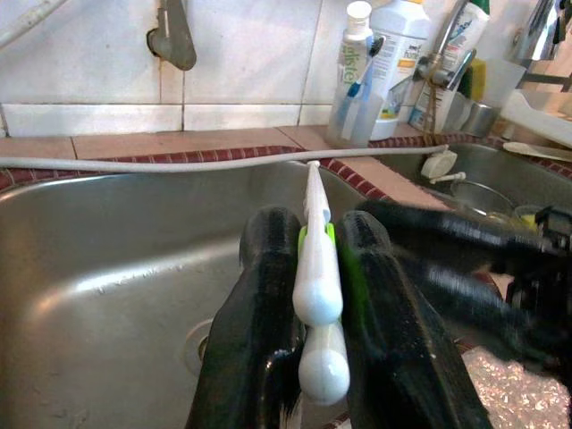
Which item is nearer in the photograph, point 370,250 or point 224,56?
point 370,250

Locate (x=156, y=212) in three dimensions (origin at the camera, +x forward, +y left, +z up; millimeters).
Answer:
(434, 157, 0)

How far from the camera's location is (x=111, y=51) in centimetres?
39.8

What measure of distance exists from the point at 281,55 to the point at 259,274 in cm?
50.5

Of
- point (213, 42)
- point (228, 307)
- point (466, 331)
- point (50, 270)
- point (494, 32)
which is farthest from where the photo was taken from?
point (494, 32)

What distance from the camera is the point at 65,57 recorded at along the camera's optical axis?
14.90 inches

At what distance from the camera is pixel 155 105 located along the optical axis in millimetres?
457

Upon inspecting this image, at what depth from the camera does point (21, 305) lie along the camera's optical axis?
0.352 metres

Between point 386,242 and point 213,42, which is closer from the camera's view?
point 386,242

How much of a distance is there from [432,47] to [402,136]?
174mm

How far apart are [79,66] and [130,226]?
0.184 metres

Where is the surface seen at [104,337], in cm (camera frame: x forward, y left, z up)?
(39.1, 20.0, -13.8)

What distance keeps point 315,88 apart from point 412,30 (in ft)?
0.537

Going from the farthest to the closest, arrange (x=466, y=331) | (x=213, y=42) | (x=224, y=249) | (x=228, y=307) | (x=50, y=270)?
(x=224, y=249)
(x=213, y=42)
(x=50, y=270)
(x=466, y=331)
(x=228, y=307)

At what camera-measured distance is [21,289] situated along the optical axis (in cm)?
35.0

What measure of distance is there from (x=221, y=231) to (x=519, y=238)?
1.357 feet

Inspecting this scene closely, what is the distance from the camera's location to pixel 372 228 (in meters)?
0.090

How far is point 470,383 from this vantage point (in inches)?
2.24

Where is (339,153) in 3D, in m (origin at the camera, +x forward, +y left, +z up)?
(0.511, -0.075, 0.085)

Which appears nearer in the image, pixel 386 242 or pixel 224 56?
pixel 386 242

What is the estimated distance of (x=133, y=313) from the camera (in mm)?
423

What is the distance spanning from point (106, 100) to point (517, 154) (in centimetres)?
76.7

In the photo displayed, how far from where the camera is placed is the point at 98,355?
0.375 m
